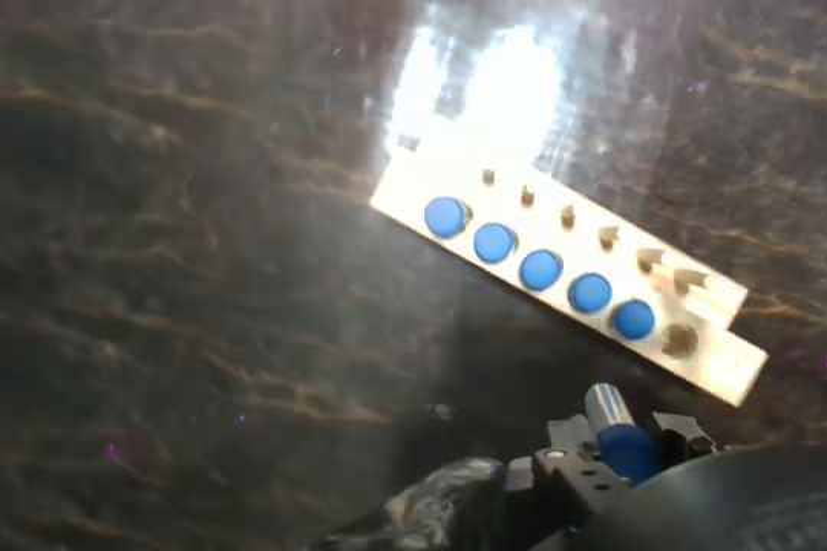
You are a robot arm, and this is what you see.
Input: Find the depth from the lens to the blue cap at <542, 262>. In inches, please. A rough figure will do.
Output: 14 inches
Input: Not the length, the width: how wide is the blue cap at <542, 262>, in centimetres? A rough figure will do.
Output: 2 centimetres
